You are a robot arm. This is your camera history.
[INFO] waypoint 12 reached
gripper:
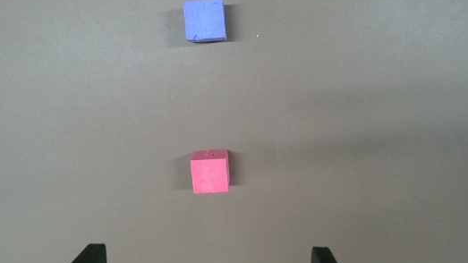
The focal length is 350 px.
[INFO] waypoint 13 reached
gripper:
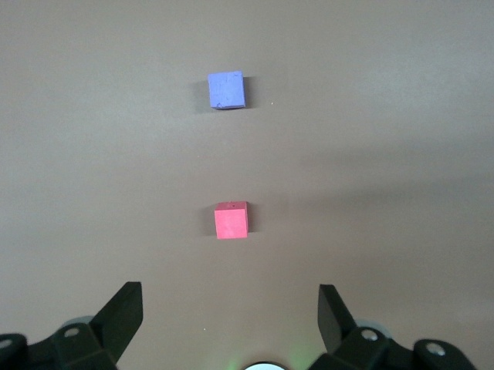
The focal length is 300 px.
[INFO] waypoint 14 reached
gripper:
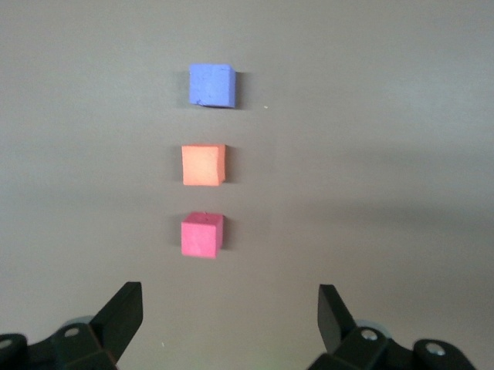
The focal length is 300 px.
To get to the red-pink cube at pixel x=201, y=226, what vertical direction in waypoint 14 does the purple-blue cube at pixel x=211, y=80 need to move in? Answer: down
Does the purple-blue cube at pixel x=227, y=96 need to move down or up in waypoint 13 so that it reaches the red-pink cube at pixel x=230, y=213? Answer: down
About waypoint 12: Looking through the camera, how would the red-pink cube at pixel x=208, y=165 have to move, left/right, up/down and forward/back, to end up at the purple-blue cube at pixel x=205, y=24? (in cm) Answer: left: 0.3 / up: 22.1 / back: 4.4
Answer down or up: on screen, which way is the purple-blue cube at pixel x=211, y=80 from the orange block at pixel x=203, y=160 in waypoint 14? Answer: up
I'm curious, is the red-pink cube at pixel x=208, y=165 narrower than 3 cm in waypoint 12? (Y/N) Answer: N.
